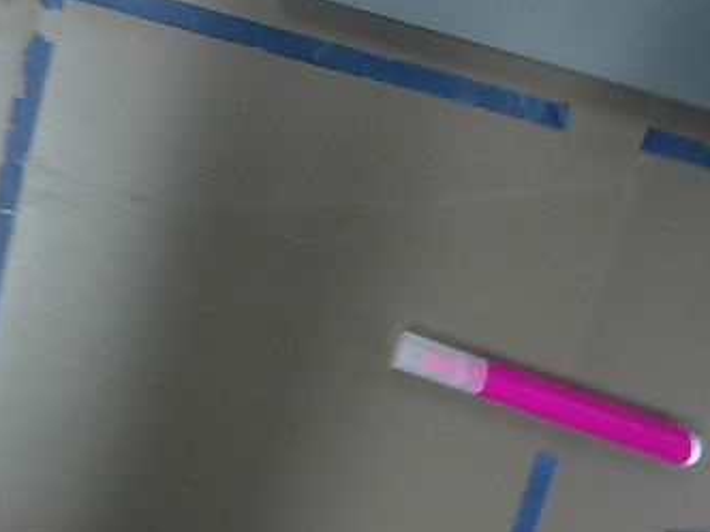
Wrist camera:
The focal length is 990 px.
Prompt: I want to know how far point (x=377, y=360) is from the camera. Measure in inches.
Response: 16.3

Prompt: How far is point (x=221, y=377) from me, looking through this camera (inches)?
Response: 16.1

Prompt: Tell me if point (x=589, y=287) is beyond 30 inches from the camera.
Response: nope

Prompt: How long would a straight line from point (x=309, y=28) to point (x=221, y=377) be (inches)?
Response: 5.7

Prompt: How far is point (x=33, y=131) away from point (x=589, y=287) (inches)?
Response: 9.1

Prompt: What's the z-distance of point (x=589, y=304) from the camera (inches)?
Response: 16.5

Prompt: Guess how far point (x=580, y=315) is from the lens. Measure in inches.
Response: 16.5

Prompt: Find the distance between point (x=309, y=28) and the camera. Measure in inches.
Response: 14.9

